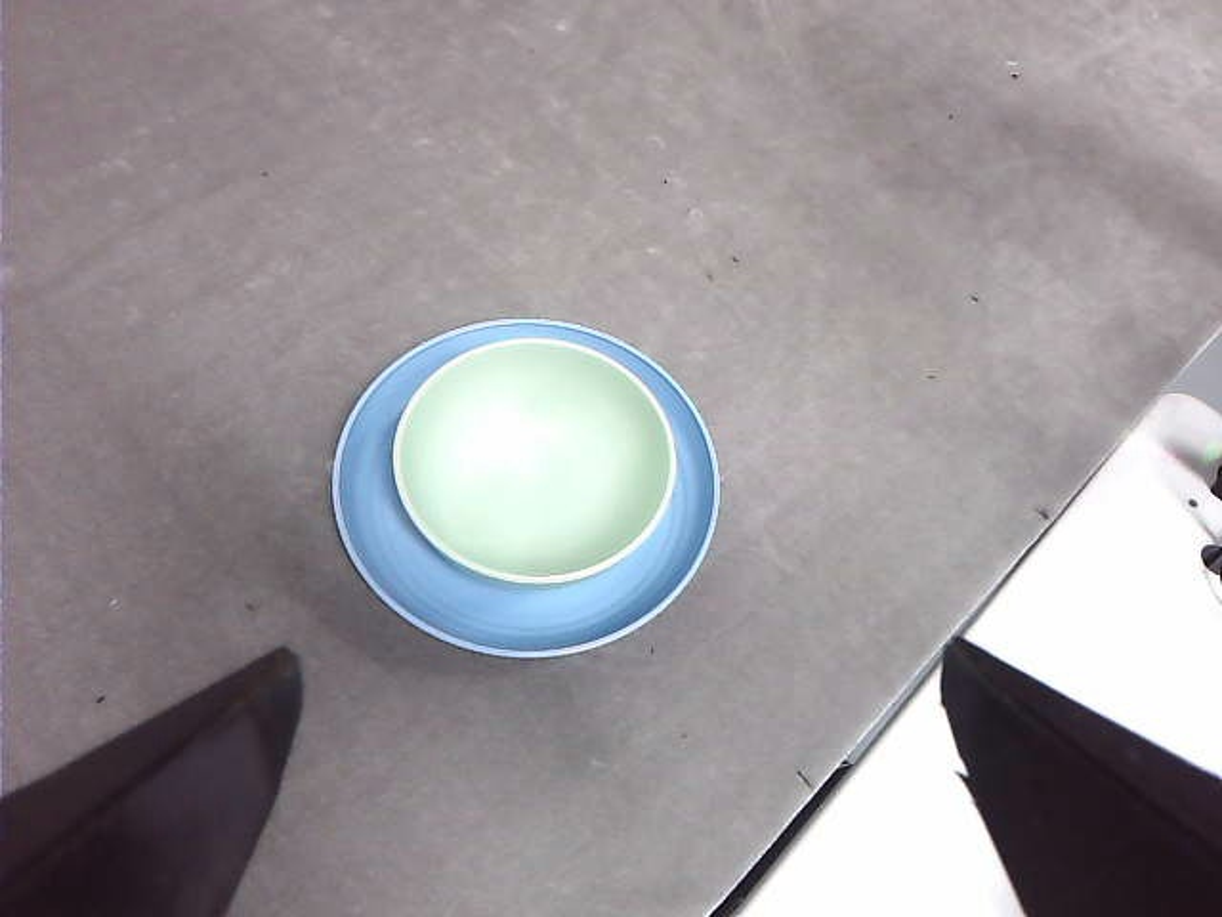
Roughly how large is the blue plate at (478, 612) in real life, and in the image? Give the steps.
Real size ≈ 20.1 cm
Endpoints: (333, 488), (718, 488)
Size in pixels = 718 − 333 = 385 px
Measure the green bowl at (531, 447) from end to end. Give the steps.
Real size ≈ 14.3 cm
Endpoints: (394, 461), (674, 461)
Size in pixels = 674 − 394 = 280 px
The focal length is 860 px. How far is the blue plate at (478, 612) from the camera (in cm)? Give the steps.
Depth = focal length × real size / size in pixels = 860 × 20.1 / 385 = 44.9 cm
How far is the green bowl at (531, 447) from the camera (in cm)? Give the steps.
Depth = focal length × real size / size in pixels = 860 × 14.3 / 280 = 43.9 cm
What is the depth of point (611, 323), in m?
0.541
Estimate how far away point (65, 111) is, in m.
0.573
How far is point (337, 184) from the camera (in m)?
0.571
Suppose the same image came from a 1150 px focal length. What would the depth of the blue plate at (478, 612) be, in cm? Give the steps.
Depth = focal length × real size / size in pixels = 1150 × 20.1 / 385 = 60.0 cm
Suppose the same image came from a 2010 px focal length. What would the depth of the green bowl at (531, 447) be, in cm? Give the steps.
Depth = focal length × real size / size in pixels = 2010 × 14.3 / 280 = 102.7 cm
